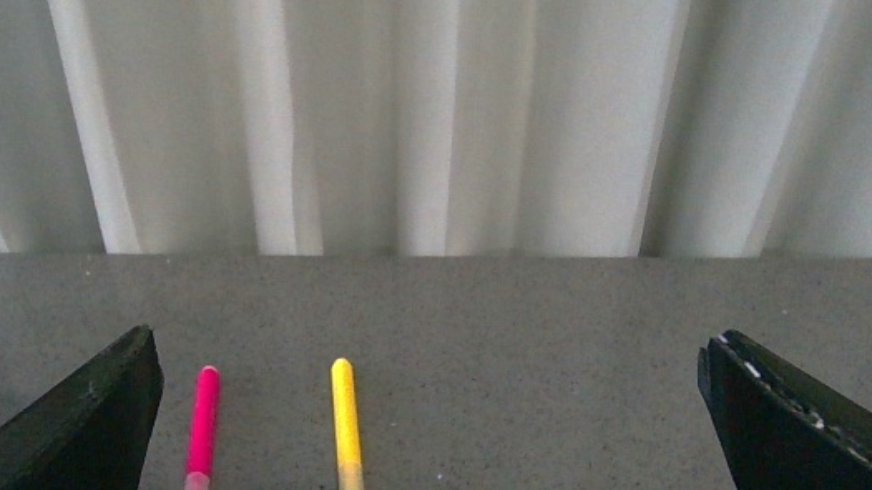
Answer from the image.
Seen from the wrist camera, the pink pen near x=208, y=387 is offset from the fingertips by 12.3 centimetres left.
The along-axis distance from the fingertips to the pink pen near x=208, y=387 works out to 26.8 centimetres.
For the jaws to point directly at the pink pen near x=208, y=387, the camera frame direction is down.
